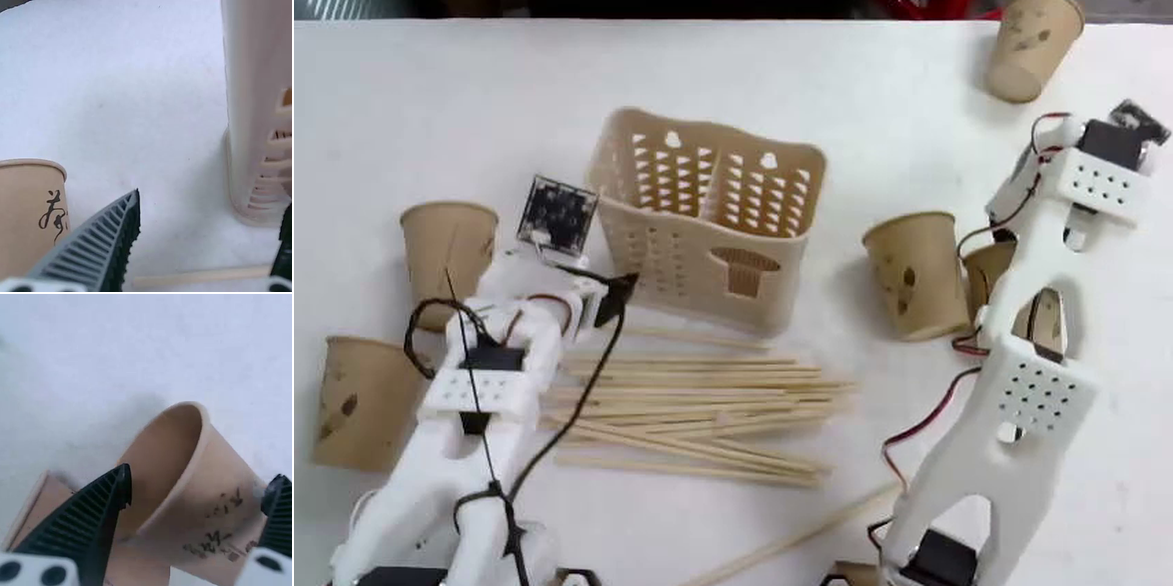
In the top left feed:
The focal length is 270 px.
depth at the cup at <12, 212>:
5.4 inches
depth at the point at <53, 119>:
9.4 inches
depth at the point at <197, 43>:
9.1 inches
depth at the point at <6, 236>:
5.2 inches
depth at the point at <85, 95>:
9.5 inches
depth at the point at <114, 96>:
9.1 inches
